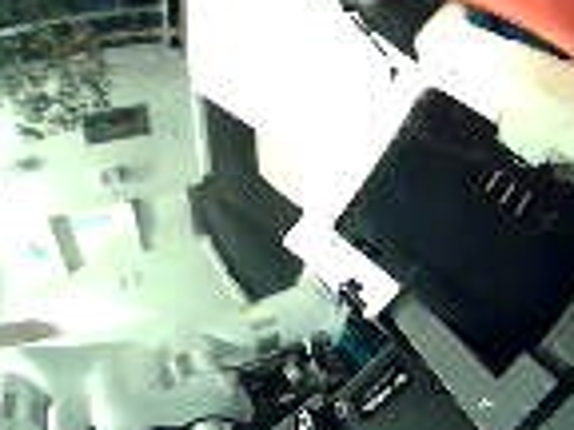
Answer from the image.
Report the depth value at the spot at pixel (177, 141). In meters, please. Number only. 3.30
Has the spot at pixel (189, 268) got more than 1.8 m of space between it and the camera? yes
I need to know: is the spot at pixel (185, 121) over 1.8 m from the camera? yes
Find the distance between the spot at pixel (97, 145) and the camera. In meters, please. Number only. 2.84
distance from the spot at pixel (177, 141) to the spot at pixel (129, 412), in meters? Number only. 3.35
What's the distance from my viewpoint to the spot at pixel (129, 412), in meters? Number only. 0.32
Along the viewing direction, how far away is the spot at pixel (221, 228), in meters? Number only. 3.71
Tell me the distance from the viewpoint to the spot at pixel (81, 173). In meters, please. Number only. 2.86
